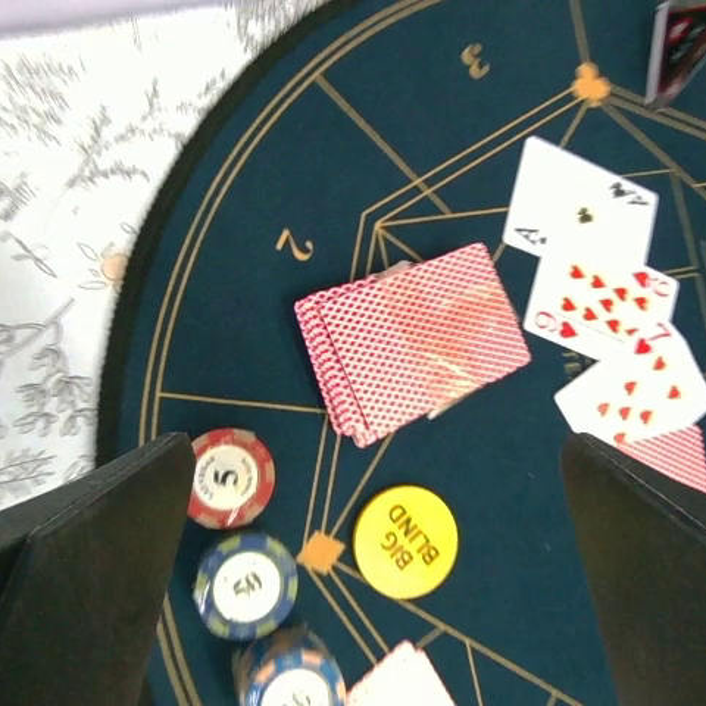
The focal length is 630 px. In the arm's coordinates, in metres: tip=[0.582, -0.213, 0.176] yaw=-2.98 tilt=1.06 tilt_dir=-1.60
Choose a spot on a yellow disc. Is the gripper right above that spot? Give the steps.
Yellow disc: pixel (406, 522)
Going straight down, the gripper lands at: (282, 448)
Error right in the image ≈ 0.058 m
Error up in the image ≈ -0.033 m
Image right, in the arm's axes = (cos(yaw), sin(yaw)) = (cos(-2.98), sin(-2.98)) = (-0.987, -0.161)
Image up, in the arm's axes = (-sin(yaw), cos(yaw)) = (0.161, -0.987)
Move = error right × image right + error up × image up = 0.058 × (-0.987, -0.161) + (-0.033) × (0.161, -0.987) = (-0.063, 0.023) m
Target = tip + move = (0.582, -0.213) + (-0.063, 0.023) = (0.519, -0.190) m
Length of the move = √((-0.063)² + 0.023²) = 0.067 m
Lined up (within 0.02 m)? 0.067 ≥ 0.02, so no
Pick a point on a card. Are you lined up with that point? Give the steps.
Card: pixel (580, 205)
Going straight down, the gripper lands at: (282, 448)
Error right in the image ≈ 0.159 m
Error up in the image ≈ 0.134 m
Image right, in the arm's axes = (cos(yaw), sin(yaw)) = (cos(-2.98), sin(-2.98)) = (-0.987, -0.161)
Image up, in the arm's axes = (-sin(yaw), cos(yaw)) = (0.161, -0.987)
Move = error right × image right + error up × image up = 0.159 × (-0.987, -0.161) + 0.134 × (0.161, -0.987) = (-0.135, -0.158) m
Target = tip + move = (0.582, -0.213) + (-0.135, -0.158) = (0.447, -0.371) m
Length of the move = √((-0.135)² + (-0.158)²) = 0.208 m
Lined up (within 0.02 m)? 0.208 ≥ 0.02, so no
